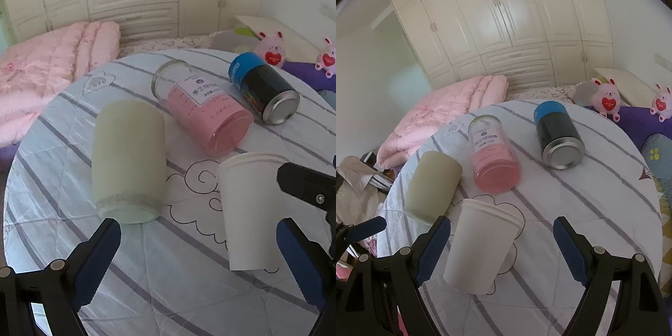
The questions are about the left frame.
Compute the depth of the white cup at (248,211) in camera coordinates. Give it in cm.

15.0 cm

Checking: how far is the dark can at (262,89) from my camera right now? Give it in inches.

9.6 in

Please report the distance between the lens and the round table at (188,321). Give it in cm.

14.8 cm

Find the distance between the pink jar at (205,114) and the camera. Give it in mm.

210 mm

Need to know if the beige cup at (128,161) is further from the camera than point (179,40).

no

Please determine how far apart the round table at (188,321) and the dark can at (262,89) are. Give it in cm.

27.8 cm

